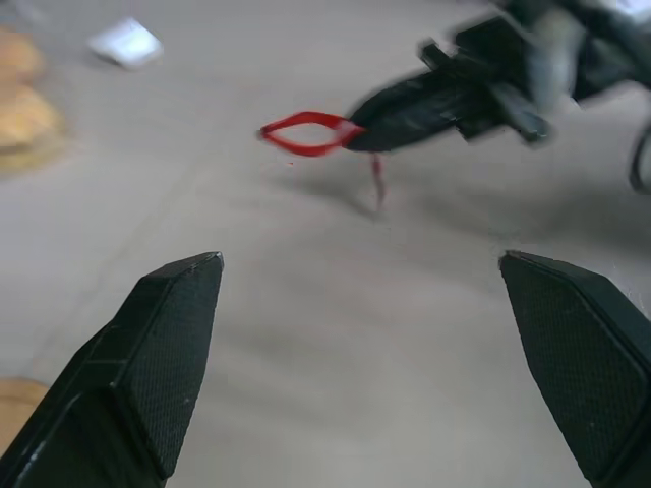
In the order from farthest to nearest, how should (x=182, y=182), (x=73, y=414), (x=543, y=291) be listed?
(x=182, y=182) > (x=543, y=291) > (x=73, y=414)

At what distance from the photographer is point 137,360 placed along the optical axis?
0.061 m

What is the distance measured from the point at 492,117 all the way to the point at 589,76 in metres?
0.057

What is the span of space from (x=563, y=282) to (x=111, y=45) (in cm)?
54.3

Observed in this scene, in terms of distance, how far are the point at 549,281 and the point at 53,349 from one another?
0.912 feet

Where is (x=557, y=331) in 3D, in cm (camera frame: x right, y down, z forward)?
(4.5, 1.7, 7.7)

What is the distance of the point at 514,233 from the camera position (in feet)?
0.955

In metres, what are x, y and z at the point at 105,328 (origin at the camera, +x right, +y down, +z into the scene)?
(-0.037, 0.014, 0.067)

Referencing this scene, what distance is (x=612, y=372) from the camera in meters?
0.062

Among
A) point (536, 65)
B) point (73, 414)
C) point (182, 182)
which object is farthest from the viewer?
point (182, 182)

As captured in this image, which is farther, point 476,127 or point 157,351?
point 476,127

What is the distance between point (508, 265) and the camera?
0.094m

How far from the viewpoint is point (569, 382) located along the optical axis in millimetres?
73

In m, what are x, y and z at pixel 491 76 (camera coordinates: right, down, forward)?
(0.093, -0.095, 0.224)

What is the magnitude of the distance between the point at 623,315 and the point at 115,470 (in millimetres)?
84

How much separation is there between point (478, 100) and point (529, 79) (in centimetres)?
2.7

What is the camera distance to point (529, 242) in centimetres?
28.5

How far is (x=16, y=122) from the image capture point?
0.356 m

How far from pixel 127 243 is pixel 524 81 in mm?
283

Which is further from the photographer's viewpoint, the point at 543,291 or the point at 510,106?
the point at 510,106

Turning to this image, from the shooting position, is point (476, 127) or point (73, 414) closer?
point (73, 414)

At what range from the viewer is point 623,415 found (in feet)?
0.197

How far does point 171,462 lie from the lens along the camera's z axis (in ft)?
0.229
